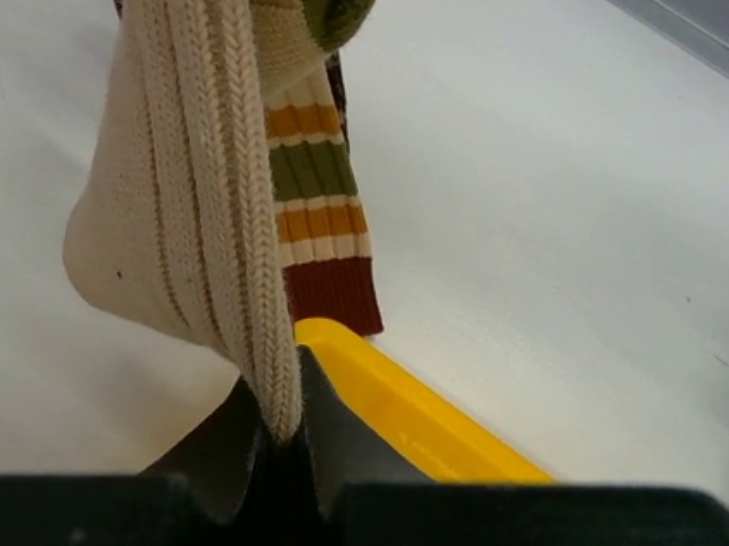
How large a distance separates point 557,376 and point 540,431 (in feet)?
0.107

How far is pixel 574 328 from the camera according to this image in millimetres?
378

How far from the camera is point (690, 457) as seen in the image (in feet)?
1.189

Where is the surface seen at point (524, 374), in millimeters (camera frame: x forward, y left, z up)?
(358, -82, -53)

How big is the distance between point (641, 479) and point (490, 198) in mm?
168

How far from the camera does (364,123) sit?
40.2cm

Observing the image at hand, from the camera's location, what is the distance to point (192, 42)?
79 millimetres

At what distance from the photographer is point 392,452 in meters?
0.089

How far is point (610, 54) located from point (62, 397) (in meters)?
0.410

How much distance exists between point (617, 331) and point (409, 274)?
0.120 m

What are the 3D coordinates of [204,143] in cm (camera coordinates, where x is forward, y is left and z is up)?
(8.3, 2.0, 1.6)

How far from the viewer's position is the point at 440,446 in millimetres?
286

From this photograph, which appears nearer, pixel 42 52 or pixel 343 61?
pixel 42 52

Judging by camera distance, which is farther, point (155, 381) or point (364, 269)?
point (364, 269)

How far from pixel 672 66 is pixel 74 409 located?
44.6cm

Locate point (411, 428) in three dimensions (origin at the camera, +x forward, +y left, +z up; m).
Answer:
(0.288, -0.019, -0.065)

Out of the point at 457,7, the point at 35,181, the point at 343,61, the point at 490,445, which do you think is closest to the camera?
the point at 490,445

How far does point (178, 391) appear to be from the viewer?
30.7 centimetres

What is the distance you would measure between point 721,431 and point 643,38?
0.908ft

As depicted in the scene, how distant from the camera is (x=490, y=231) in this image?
0.391 meters

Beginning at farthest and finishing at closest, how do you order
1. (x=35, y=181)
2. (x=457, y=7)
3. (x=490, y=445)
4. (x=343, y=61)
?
(x=457, y=7), (x=343, y=61), (x=35, y=181), (x=490, y=445)

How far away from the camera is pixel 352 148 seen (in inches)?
15.41

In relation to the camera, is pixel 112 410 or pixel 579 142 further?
pixel 579 142
